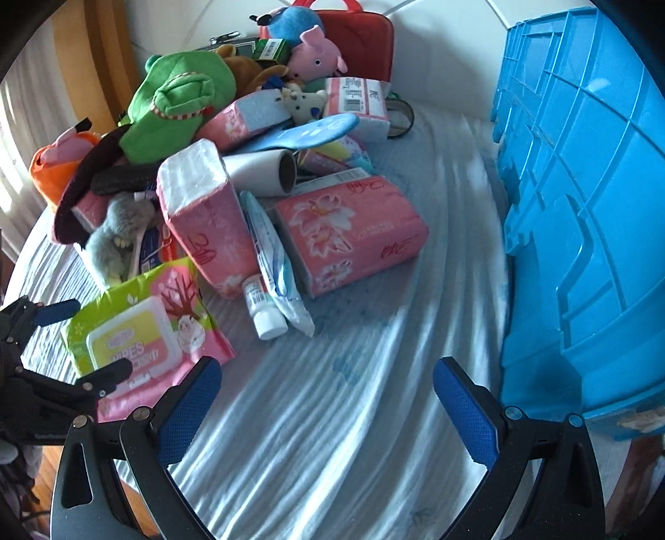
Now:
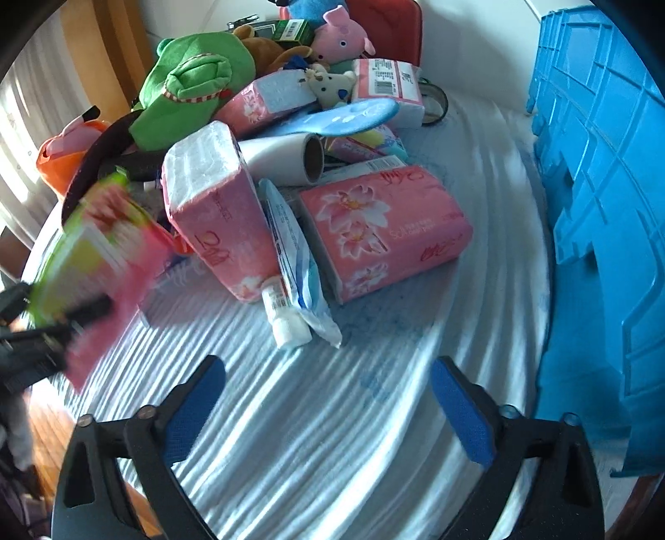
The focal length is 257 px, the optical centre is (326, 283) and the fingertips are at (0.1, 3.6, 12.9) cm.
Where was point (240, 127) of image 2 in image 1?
[222, 144]
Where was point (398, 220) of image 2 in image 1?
[361, 223]
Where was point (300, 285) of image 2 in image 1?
[276, 278]
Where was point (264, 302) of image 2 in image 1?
[246, 299]
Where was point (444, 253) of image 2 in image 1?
[403, 251]
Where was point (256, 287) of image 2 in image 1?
[238, 286]
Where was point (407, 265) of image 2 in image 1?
[369, 262]
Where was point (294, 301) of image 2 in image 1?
[272, 293]
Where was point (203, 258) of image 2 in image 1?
[193, 257]
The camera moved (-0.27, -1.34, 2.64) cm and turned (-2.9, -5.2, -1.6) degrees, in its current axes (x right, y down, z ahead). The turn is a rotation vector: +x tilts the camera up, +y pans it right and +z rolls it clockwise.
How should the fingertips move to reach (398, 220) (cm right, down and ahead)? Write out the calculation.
Match in image 1: (361, 223)
Lens distortion: too large to triangulate
Depth ≈ 16.6 cm
Right of the camera ≈ 4.9 cm
Down from the camera ≈ -4.3 cm
Offset = (right, down, depth) - fingertips = (4.9, -4.3, 16.6) - (0.1, 3.6, 12.9) = (4.8, -7.9, 3.7) cm
If I closed now, would that point be between the fingertips? no
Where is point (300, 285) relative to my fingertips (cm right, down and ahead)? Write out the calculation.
Match in image 1: (276, 278)
Lens distortion: small
Without the rotation = (276, 278) rotated by (2.9, 5.2, 1.6) degrees = (300, 264)
Parallax in y = 264 - 285 = -21 px
Pixels from centre = 264 - 283 = -19 px
Depth = (focal length · move down - pixels from centre · move ahead) / parallax = (257 · (-1.34) - (-19) · 2.64) / (-21) = (-344.38 - (-50.16)) / (-21) = -294.22 / (-21) = 14.0 cm
Right of the camera = (x - centre x) · depth / focal length = (300 - 326) · 14.0 / 257 = -1.4 cm
Down from the camera = (y - centre y) · depth / focal length = (285 - 283) · 14.0 / 257 = 0.1 cm
Offset = (right, down, depth) - fingertips = (-1.4, 0.1, 14.0) - (0.1, 3.6, 12.9) = (-1.5, -3.5, 1.1) cm
If I closed now, would that point be between the fingertips? no
